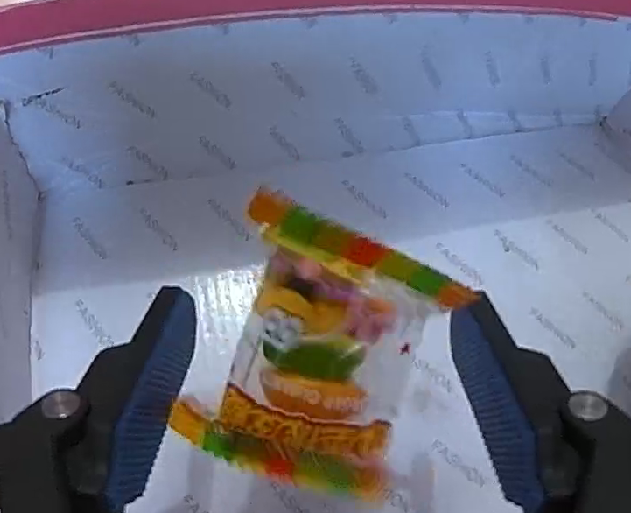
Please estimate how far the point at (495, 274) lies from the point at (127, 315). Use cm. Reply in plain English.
Measured point to point, the point at (495, 274) and the point at (127, 315) are 13.6 cm apart.
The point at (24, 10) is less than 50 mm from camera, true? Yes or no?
no
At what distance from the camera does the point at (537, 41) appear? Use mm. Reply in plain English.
The distance between the lens and the point at (537, 41) is 177 mm.
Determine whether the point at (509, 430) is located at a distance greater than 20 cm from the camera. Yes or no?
no
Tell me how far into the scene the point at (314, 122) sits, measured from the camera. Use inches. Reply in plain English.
The point at (314, 122) sits 7.8 in from the camera.
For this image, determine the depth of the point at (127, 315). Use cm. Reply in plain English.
The estimated depth of the point at (127, 315) from the camera is 17.6 cm.
